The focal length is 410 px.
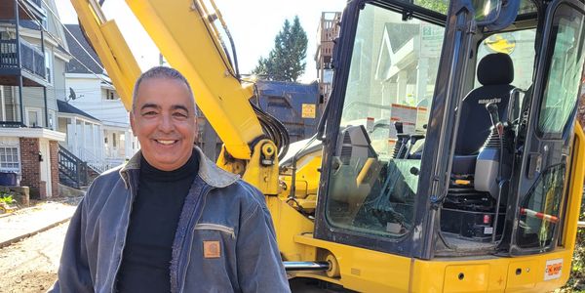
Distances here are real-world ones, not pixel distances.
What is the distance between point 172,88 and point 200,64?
1.90 m

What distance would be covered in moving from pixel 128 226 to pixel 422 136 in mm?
2496

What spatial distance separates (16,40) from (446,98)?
1485cm

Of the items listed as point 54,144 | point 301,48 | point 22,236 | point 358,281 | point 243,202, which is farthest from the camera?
point 301,48

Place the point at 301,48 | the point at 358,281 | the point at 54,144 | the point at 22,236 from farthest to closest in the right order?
the point at 301,48
the point at 54,144
the point at 22,236
the point at 358,281

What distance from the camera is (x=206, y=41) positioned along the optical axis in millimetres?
3285

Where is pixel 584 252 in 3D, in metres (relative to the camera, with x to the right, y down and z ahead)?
(3.83, 1.39, 5.43)

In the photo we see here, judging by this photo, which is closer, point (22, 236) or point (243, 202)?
point (243, 202)

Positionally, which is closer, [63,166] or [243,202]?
[243,202]

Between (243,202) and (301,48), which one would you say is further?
(301,48)

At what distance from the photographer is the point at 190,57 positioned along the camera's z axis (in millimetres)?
3174

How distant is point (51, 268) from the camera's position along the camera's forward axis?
5.65m

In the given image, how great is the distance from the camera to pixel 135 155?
5.02ft

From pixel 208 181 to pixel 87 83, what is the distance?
94.3 ft

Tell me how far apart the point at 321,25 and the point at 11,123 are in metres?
10.4

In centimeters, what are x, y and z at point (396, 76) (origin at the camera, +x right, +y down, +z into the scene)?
(82, -55, 328)

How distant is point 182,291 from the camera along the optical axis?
1.30m

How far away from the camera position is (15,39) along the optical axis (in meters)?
13.7

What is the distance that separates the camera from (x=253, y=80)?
369cm

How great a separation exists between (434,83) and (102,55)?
299cm

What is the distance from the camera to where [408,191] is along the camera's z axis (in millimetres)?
2822

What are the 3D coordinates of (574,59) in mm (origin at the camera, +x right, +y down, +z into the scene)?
(2040, -631, 2992)

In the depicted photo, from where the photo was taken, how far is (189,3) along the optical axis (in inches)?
126
